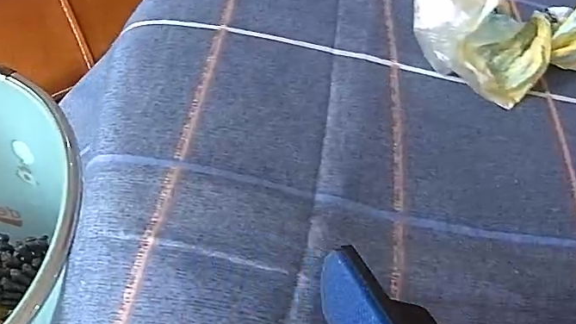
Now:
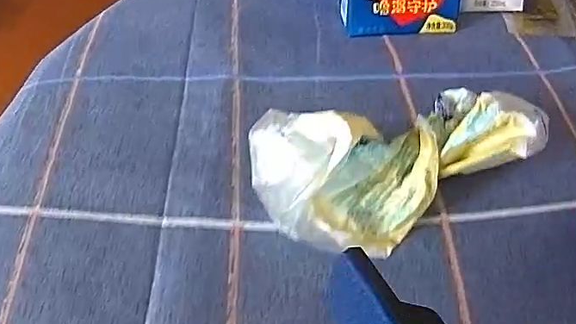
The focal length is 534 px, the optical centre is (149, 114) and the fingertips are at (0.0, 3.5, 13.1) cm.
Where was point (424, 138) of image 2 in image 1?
[541, 24]
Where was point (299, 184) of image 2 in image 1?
[456, 27]
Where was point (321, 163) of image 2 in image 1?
[473, 14]
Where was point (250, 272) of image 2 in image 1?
[408, 98]
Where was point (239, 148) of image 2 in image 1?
[392, 15]
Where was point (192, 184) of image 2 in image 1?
[357, 31]
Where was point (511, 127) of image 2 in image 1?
out of view
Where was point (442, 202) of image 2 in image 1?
[546, 82]
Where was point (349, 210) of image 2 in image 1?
[487, 62]
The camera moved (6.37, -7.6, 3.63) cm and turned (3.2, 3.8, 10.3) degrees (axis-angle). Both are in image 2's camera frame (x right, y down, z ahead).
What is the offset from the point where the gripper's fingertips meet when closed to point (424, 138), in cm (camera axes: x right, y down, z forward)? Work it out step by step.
Same point in image 1: (541, 24)
Lens distortion: too large to triangulate
Estimated depth ≈ 19.2 cm
Right of the camera ≈ 11.0 cm
Down from the camera ≈ 0.9 cm
Offset = (right, down, depth) − fingertips = (11.0, 0.9, 19.2) − (0.0, 3.5, 13.1) = (11.0, -2.6, 6.1) cm
Between the fingers? no
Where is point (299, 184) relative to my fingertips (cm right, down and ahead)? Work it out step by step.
Same point in image 1: (456, 27)
Lens distortion: too large to triangulate
Estimated depth ≈ 18.6 cm
Right of the camera ≈ 5.4 cm
Down from the camera ≈ 2.5 cm
Offset = (right, down, depth) − fingertips = (5.4, 2.5, 18.6) − (0.0, 3.5, 13.1) = (5.4, -1.0, 5.5) cm
Between the fingers? no
